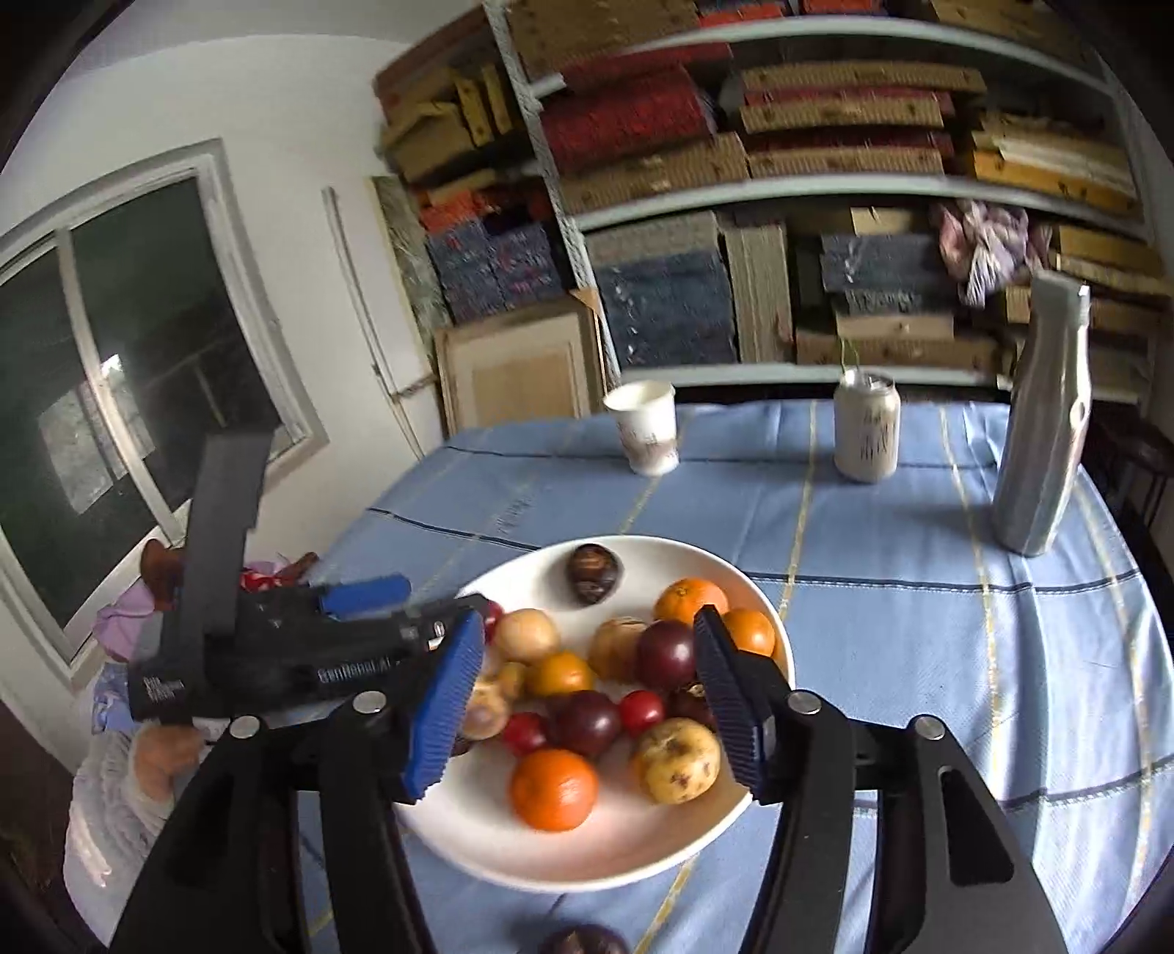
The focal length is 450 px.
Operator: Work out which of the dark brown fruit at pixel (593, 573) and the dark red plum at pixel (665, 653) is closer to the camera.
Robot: the dark red plum
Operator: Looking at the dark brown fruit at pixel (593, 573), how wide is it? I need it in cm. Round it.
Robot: 4cm
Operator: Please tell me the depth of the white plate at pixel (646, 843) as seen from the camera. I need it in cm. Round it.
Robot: 17cm
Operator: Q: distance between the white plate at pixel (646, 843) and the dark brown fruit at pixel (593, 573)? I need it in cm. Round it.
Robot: 19cm
